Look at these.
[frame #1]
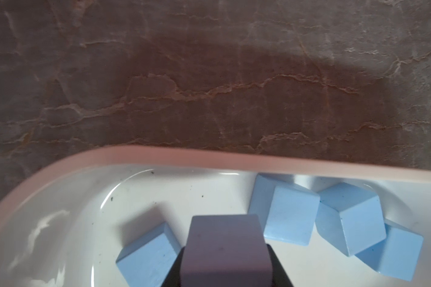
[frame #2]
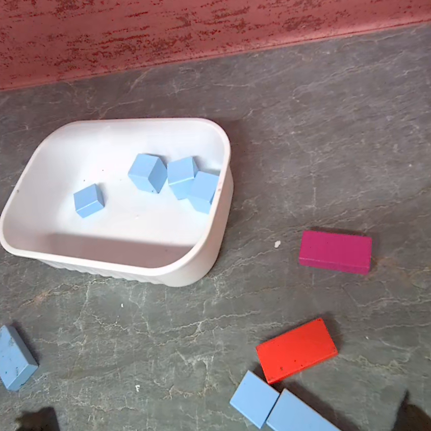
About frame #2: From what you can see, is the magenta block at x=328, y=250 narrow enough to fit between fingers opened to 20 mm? no
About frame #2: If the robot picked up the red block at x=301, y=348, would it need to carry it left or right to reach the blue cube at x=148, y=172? left
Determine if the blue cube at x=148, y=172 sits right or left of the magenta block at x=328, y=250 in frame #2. left
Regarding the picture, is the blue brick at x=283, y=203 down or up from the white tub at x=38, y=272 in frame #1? up
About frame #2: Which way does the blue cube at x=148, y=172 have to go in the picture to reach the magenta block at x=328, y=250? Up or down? down
